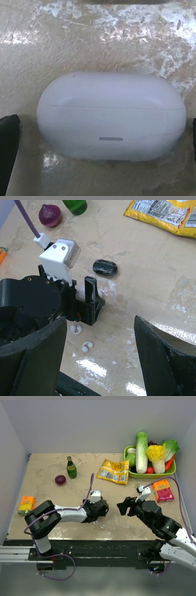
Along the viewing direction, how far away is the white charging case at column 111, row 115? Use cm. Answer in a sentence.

I'd say 13.0 centimetres.

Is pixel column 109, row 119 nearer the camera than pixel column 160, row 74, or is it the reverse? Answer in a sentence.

It looks like pixel column 109, row 119 is nearer.

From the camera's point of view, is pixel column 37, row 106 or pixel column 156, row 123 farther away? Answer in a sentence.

Pixel column 37, row 106 is the more distant one.

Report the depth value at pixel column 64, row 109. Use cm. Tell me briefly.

About 13.2 centimetres.

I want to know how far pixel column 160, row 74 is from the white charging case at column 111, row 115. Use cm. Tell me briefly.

3.8 centimetres

